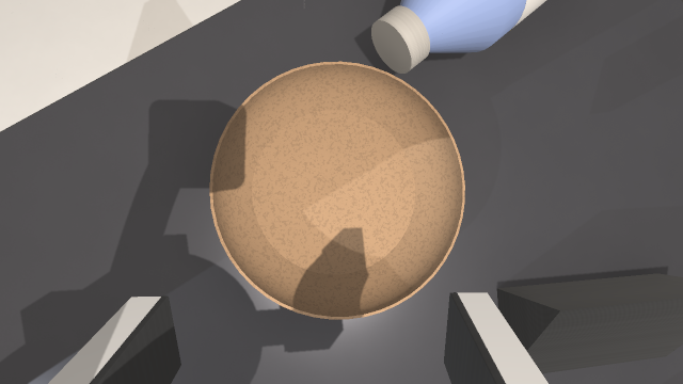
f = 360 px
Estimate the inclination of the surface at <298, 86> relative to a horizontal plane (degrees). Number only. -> 62
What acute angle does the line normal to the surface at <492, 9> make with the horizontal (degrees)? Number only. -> 40
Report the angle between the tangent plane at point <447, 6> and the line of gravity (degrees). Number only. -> 56
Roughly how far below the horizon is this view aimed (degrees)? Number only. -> 80
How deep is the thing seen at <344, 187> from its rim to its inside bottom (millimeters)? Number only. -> 27
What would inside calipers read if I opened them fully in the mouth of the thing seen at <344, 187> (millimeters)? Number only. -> 126
